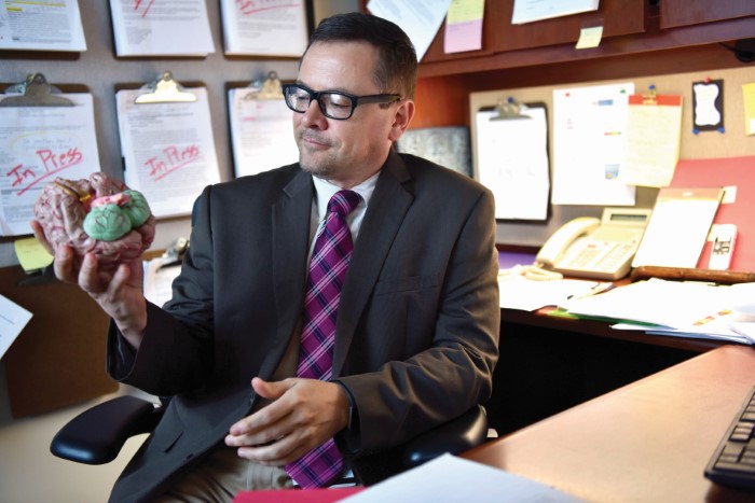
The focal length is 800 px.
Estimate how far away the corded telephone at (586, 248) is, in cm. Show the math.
Opposite edges: (535, 262), (651, 211)
Physical size across the view ~ 32.0 cm
Size in pixels = sqrt((651 - 535)**2 + (262 - 211)**2) = 127 px
Depth = focal length * physical size / size in pixels = 800 * 32.0 / 127 = 201.6 cm
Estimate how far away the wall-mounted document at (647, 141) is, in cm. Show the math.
Opposite edges: (656, 93), (647, 187)
Physical size across the view ~ 23.8 cm
Size in pixels = sqrt((656 - 647)**2 + (187 - 93)**2) = 94 px
Depth = focal length * physical size / size in pixels = 800 * 23.8 / 94 = 202.6 cm
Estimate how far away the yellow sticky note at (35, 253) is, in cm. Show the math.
Opposite edges: (29, 237), (39, 270)
Physical size across the view ~ 7.8 cm
Size in pixels = sqrt((39 - 29)**2 + (270 - 237)**2) = 34 px
Depth = focal length * physical size / size in pixels = 800 * 7.8 / 34 = 183.5 cm
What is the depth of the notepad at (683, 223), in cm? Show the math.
Opposite edges: (631, 265), (723, 189)
Physical size across the view ~ 28.2 cm
Size in pixels = sqrt((723 - 631)**2 + (265 - 189)**2) = 119 px
Depth = focal length * physical size / size in pixels = 800 * 28.2 / 119 = 189.6 cm
